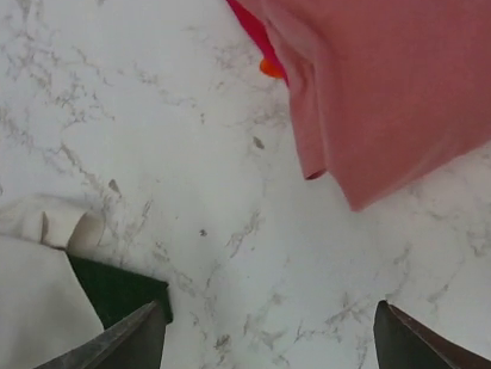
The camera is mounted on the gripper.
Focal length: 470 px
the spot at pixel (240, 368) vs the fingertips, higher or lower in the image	lower
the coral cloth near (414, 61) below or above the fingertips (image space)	above
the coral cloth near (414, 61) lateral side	right
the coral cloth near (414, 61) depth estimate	9 in
